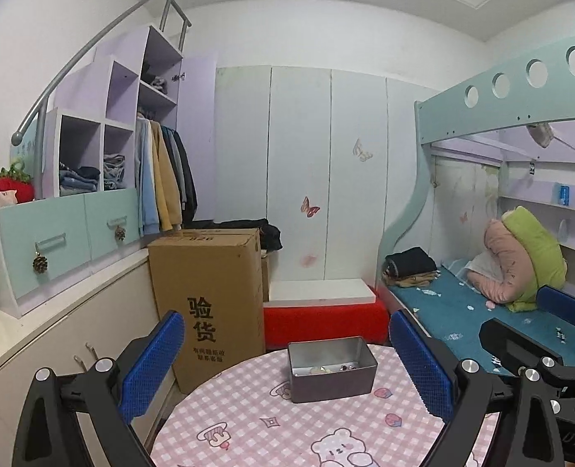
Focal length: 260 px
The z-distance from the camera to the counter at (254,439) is 11.2 in.
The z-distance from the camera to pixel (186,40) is 54.8 in.
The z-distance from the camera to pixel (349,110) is 60.8 in.
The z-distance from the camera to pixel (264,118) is 61.0 in.
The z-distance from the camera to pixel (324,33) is 56.1 in.
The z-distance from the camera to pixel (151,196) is 41.8 in.
